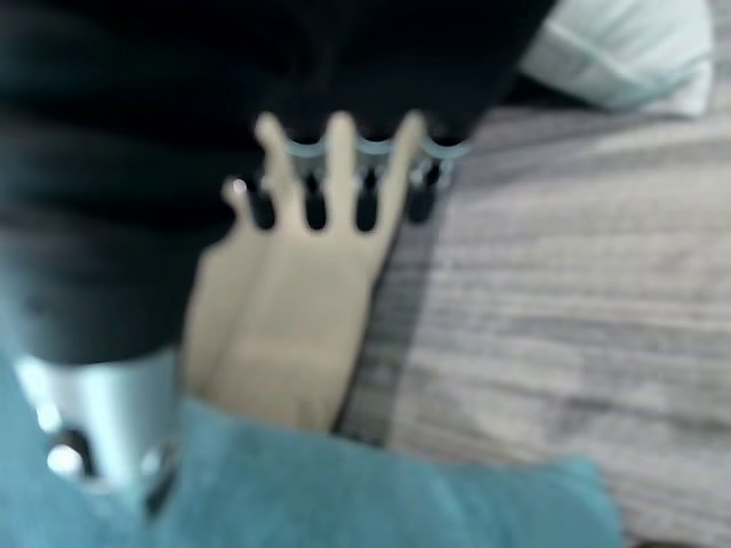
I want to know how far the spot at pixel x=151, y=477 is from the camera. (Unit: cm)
It's roughly 11.7 cm from the lens.

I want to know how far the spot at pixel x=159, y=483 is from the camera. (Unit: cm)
It's roughly 12.1 cm from the lens.

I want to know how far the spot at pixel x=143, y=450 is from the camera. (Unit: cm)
It's roughly 11.2 cm from the lens.

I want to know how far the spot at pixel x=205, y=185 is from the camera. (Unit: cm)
It's roughly 6.3 cm from the lens.

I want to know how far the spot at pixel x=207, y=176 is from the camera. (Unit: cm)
It's roughly 6.2 cm from the lens.

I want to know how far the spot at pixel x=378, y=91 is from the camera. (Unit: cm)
It's roughly 6.8 cm from the lens.

